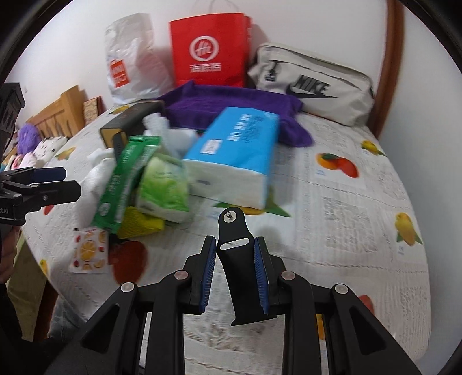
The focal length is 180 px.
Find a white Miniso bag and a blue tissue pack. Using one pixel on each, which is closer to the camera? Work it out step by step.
White Miniso bag: at (133, 61), depth ≈ 34.7 cm
Blue tissue pack: at (234, 153), depth ≈ 17.8 cm
Comparison: 17.8 < 34.7
Closer: blue tissue pack
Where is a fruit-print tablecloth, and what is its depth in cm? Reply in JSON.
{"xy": [346, 202], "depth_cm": 21.1}
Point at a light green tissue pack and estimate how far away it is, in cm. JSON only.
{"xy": [163, 185], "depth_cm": 17.1}
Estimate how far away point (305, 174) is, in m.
0.245
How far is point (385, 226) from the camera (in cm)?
18.2
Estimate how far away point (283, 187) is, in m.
0.227
